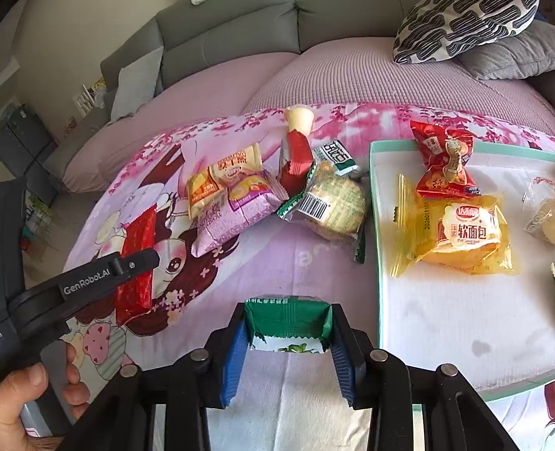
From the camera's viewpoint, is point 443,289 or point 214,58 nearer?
point 443,289

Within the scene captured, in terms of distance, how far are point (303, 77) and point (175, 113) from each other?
403 millimetres

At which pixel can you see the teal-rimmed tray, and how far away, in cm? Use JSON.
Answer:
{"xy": [376, 243], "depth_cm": 15.8}

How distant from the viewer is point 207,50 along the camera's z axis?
33.54 inches

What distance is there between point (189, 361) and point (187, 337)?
147 millimetres

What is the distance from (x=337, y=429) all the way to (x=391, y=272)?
0.384 feet

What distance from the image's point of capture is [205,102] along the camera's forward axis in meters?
0.600

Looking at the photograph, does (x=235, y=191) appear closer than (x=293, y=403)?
No

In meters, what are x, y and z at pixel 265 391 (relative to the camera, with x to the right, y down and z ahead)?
(-0.010, 0.122, 0.149)

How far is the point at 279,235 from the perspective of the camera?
22.9cm

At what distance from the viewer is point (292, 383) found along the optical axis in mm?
147

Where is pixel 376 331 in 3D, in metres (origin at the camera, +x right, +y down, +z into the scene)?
(0.070, 0.075, 0.151)

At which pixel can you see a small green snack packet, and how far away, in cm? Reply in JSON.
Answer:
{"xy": [287, 316], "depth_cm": 10.5}

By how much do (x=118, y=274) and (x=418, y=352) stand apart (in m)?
0.201

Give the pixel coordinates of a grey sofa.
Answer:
(242,35)

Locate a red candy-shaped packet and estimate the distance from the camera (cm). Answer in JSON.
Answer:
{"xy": [445, 160], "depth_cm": 17.7}

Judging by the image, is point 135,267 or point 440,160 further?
point 440,160

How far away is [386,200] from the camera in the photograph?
0.209m

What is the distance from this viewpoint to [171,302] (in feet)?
0.740

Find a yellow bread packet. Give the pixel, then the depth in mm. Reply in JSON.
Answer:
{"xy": [458, 235], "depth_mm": 125}

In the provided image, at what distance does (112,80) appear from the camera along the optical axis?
1.230 m

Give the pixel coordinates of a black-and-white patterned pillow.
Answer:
(466, 15)

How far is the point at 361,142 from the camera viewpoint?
0.273 m
